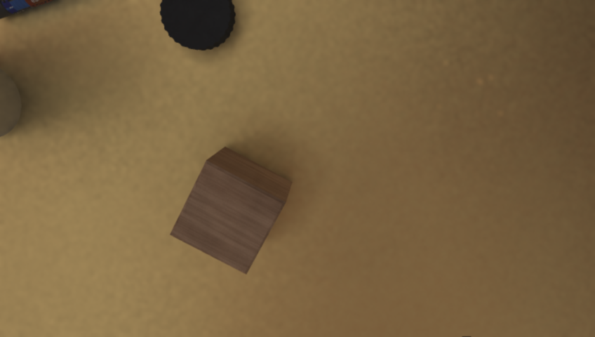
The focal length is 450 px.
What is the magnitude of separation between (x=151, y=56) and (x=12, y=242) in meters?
0.163

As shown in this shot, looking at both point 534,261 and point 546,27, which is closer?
point 546,27

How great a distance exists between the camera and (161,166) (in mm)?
291

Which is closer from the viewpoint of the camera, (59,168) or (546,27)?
(546,27)

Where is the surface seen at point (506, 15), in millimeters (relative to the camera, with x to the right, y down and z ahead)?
(121, -88, 259)

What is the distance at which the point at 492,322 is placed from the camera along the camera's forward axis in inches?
11.76

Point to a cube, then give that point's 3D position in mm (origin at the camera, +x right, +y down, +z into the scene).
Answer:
[231, 208], at (-35, 22, 243)

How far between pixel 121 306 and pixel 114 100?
142mm

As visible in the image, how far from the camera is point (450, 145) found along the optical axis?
276 millimetres

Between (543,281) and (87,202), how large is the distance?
0.303 meters

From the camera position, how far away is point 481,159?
0.909ft

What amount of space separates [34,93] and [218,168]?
0.142m

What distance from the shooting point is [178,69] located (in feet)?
0.910

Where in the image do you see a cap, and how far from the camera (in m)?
(198,22), 0.257 m

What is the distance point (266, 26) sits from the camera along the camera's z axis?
0.269 m

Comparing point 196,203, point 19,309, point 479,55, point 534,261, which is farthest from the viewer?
point 19,309

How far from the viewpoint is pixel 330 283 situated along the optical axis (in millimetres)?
300

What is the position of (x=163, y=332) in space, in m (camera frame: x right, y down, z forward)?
(-0.094, 0.115, 0.316)

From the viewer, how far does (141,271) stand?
30.7cm
